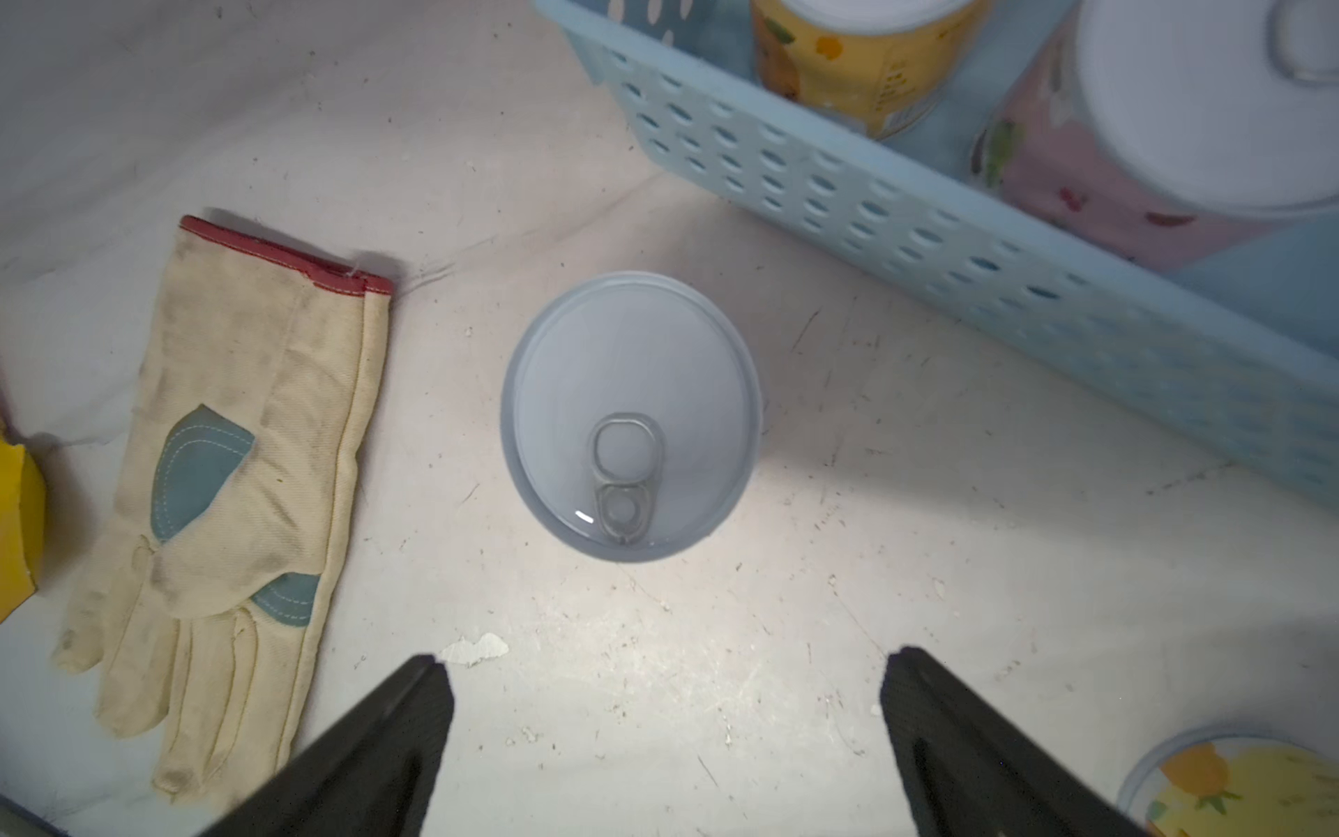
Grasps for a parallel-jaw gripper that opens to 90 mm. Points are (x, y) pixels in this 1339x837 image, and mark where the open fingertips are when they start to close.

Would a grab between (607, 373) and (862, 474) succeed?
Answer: No

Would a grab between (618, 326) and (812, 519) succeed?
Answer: No

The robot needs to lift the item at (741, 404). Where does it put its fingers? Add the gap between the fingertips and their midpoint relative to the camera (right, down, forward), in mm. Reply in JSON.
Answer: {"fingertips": [[706, 560], [715, 276]], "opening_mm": 88, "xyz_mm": [16, 3, 156]}

